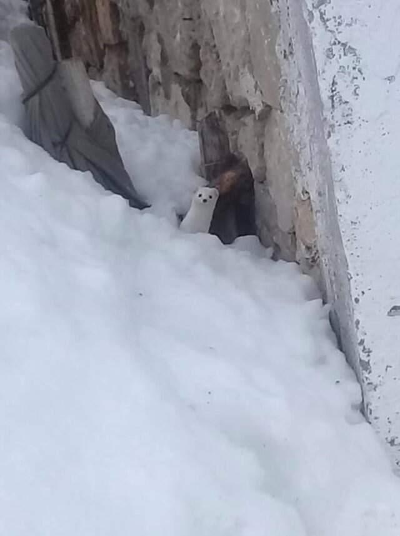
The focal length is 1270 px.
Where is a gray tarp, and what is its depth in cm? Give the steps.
Location: (62, 119)
Endpoints: (11, 32), (137, 207)
Size in the image = √((137 - 11)² + (207 - 32)²) = 216 px
Physical size ≈ 40.0 cm
Depth = focal length × physical size / size in the image = 1270 × 40.0 / 216 = 235.2 cm
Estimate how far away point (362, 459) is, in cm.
179.2
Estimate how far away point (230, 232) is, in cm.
246.7
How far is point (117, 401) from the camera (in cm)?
175.7
